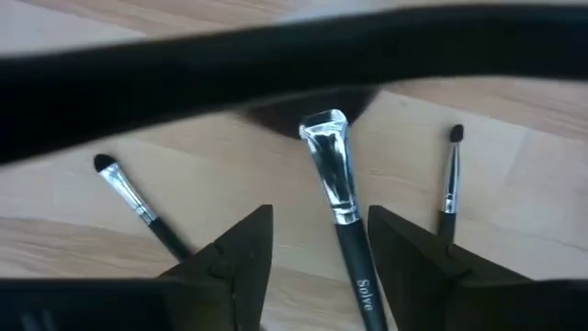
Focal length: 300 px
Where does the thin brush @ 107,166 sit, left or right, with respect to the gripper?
left
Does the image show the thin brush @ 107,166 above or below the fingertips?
above
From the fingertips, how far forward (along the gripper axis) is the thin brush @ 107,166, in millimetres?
27 mm
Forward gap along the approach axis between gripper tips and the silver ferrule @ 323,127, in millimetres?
12 mm
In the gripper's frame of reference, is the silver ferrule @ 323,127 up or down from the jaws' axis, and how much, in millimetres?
up 32 mm
